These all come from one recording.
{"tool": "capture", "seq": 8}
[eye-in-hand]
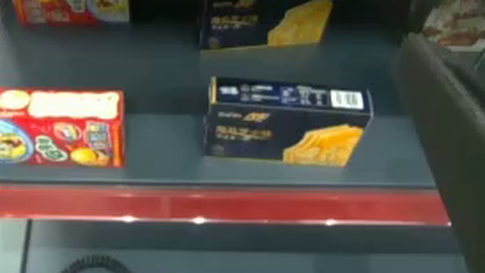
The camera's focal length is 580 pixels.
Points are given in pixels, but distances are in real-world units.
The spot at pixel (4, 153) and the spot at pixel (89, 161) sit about 4 in from each other.
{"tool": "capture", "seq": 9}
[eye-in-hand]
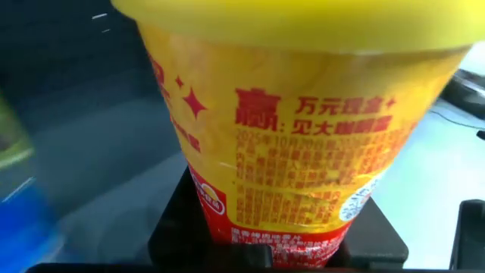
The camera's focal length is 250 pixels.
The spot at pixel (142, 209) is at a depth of 11 in.
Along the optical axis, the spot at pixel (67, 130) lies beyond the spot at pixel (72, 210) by 3 in.
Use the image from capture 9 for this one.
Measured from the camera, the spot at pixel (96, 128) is 14 in away.
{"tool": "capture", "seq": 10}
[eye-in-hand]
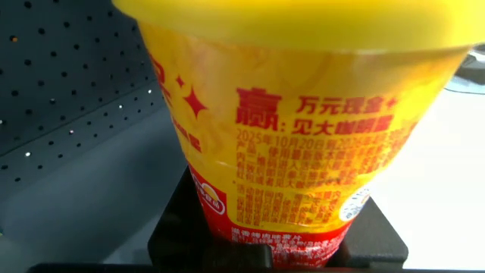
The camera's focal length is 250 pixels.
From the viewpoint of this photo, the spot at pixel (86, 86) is 12 in away.
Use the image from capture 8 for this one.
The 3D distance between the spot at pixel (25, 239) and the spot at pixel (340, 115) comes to 24 in.
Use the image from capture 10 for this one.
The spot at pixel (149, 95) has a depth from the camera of 15 in.
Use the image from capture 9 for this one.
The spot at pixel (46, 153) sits 12 in from the camera.
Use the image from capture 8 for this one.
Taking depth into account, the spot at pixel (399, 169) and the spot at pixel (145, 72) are 12 in apart.
